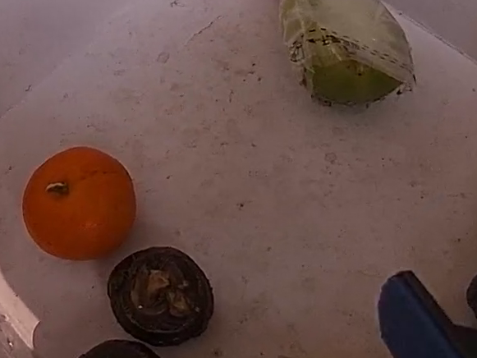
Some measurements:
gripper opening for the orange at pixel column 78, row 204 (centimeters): 4.3
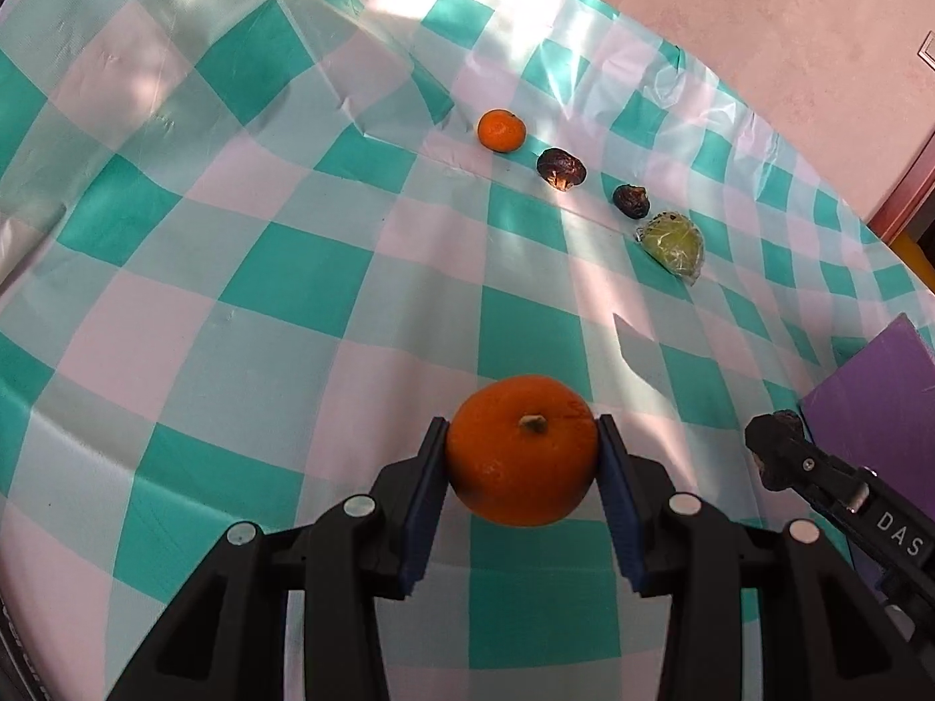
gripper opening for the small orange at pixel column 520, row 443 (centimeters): 3.9
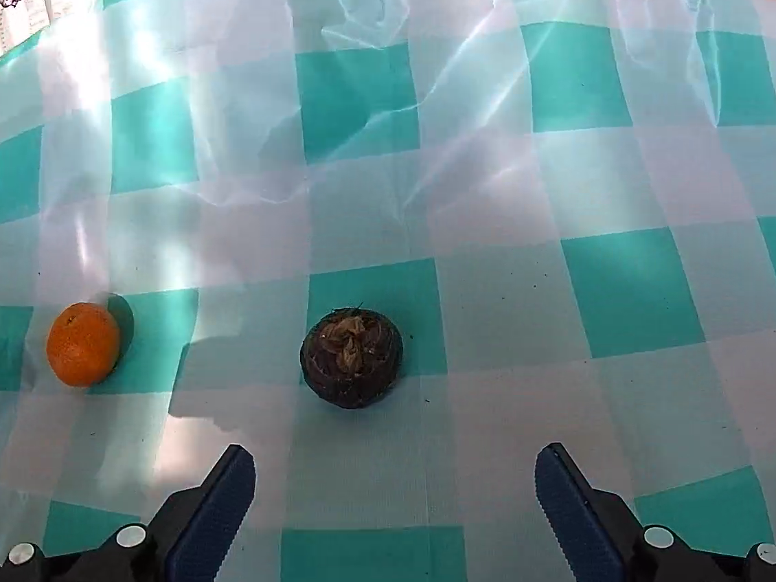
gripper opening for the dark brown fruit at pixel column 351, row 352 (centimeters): 3.6
